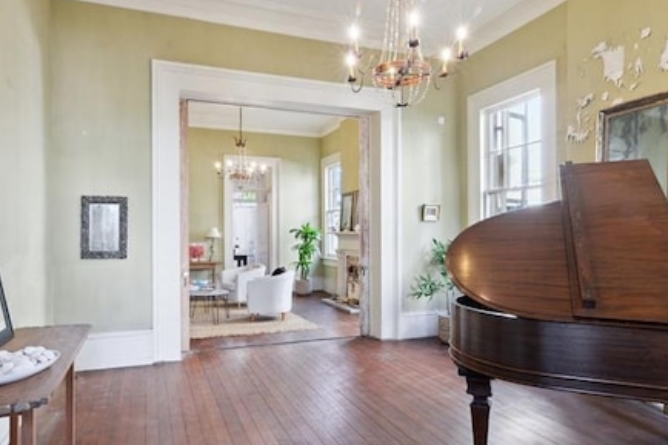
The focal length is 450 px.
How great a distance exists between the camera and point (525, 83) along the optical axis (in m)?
4.86

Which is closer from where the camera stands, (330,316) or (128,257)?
(128,257)

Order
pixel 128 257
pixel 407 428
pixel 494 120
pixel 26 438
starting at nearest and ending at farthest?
1. pixel 26 438
2. pixel 407 428
3. pixel 128 257
4. pixel 494 120

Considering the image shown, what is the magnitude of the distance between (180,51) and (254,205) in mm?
5775

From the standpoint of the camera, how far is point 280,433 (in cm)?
294

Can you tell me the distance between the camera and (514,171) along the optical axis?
16.9 ft

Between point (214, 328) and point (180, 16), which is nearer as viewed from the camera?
point (180, 16)

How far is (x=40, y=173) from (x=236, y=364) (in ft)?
8.13

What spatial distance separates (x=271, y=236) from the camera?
9851mm

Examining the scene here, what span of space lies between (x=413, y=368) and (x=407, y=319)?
123 cm

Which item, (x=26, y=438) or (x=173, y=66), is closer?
(x=26, y=438)

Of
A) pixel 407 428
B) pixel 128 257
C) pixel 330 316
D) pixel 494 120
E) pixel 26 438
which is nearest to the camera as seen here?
pixel 26 438

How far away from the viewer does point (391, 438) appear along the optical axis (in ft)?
9.47

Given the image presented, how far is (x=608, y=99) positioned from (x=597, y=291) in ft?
8.76

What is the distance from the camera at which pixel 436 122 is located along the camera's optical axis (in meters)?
5.79

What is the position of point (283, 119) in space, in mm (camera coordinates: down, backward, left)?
(-2097, -9136, 1024)

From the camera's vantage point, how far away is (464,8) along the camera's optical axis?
16.0ft

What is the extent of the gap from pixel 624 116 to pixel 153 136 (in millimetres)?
4232

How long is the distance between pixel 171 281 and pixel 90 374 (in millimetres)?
1091

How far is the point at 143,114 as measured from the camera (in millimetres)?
4477

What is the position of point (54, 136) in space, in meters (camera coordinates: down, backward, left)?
(-0.81, -4.14, 2.61)

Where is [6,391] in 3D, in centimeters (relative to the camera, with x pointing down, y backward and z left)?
(64, -169, 124)

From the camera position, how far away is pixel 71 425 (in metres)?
2.65
